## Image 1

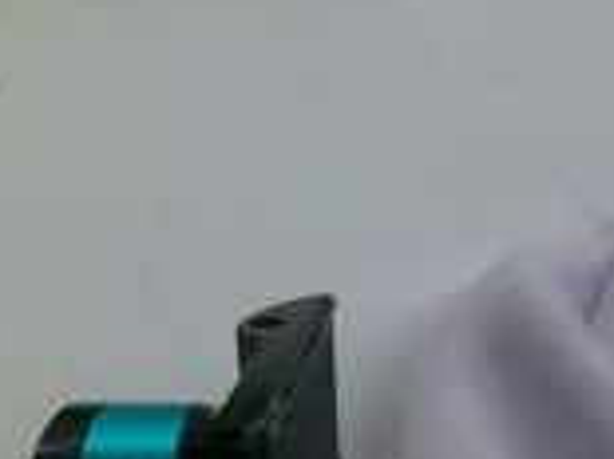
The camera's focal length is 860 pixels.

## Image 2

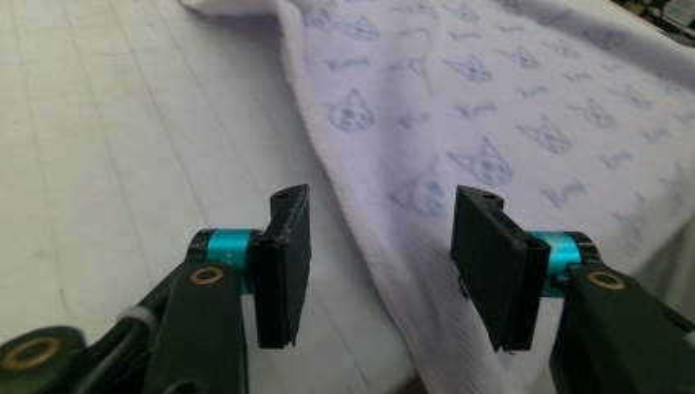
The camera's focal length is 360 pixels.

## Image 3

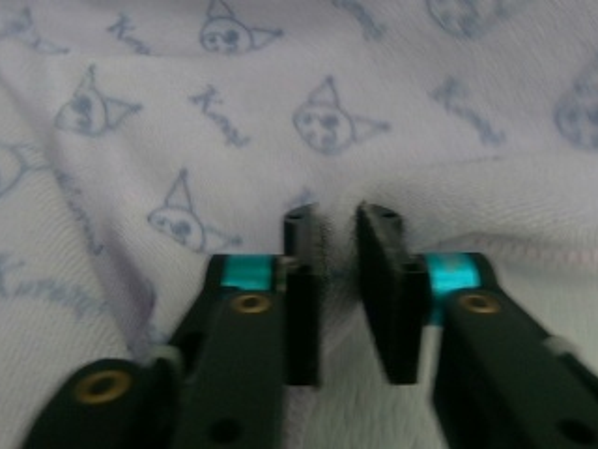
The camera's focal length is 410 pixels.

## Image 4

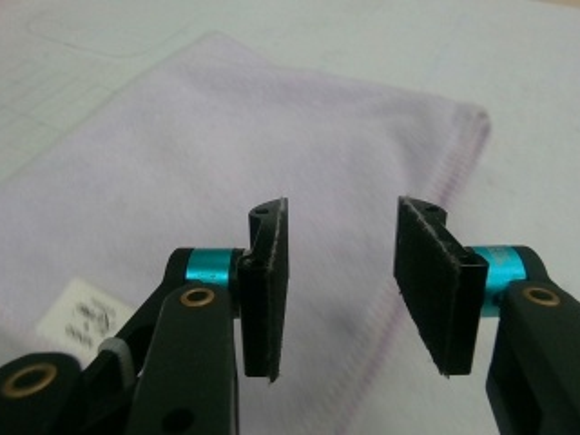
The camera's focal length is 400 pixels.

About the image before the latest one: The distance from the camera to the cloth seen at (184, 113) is 12.1 cm.
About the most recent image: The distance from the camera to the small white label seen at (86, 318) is 17.3 cm.
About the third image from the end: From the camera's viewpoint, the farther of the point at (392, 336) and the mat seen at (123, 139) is the mat seen at (123, 139).
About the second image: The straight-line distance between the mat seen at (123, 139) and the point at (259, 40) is 9.4 cm.
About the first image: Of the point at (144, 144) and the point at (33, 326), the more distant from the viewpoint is the point at (144, 144).
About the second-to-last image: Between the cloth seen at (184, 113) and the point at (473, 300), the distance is 9.5 cm.
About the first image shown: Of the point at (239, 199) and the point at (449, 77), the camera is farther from the point at (449, 77).
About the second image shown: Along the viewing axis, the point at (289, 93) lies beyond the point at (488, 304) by 8.6 cm.
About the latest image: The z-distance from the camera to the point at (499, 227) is 18.8 cm.
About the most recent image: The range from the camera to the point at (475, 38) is 29.6 cm.
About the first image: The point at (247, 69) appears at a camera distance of 20.1 cm.
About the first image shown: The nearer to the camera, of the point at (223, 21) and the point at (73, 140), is the point at (73, 140).
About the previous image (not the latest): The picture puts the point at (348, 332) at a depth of 9.6 cm.
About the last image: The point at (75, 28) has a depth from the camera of 34.7 cm.
